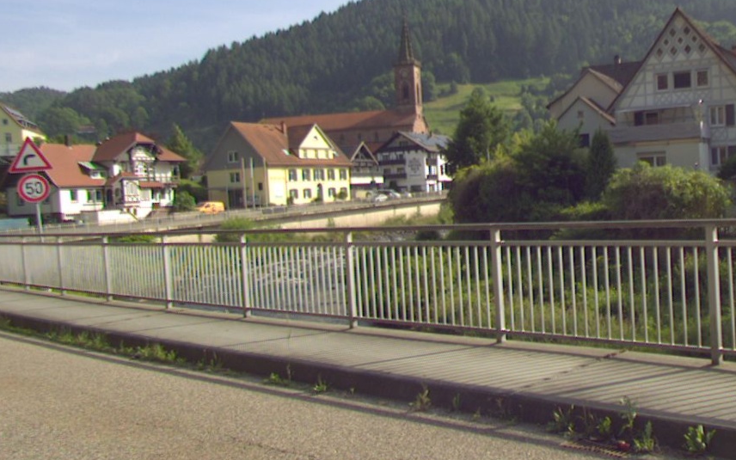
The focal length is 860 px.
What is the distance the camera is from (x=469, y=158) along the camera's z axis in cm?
6883

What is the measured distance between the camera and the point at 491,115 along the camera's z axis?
7055 cm

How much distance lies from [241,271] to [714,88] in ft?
162

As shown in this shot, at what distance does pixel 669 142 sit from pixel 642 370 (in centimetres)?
2712

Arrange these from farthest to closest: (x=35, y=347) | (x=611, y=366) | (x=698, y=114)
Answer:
(x=698, y=114)
(x=611, y=366)
(x=35, y=347)

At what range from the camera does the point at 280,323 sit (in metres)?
10.6

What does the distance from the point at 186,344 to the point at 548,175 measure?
47.2 m

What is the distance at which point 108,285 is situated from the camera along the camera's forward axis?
52.4 ft

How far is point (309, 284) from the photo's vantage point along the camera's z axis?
11068mm

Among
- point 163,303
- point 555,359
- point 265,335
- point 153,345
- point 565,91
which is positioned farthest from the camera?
point 565,91

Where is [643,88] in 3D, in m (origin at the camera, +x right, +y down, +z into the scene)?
(18.84, -9.37, 56.49)

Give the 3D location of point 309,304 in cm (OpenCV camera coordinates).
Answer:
(-69, 91, 1096)

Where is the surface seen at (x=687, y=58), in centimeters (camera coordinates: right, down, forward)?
(2128, -1121, 5474)

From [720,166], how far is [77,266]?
47.2m

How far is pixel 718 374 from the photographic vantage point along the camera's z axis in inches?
1005

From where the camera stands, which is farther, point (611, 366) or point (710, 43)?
point (710, 43)

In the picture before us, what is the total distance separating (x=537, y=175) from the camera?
181ft

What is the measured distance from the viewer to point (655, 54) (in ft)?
186

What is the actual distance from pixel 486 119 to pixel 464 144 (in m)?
3.08

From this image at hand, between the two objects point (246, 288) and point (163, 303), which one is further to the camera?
point (163, 303)

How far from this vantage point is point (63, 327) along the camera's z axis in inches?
509

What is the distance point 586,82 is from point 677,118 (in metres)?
21.8

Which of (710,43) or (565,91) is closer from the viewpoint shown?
(710,43)
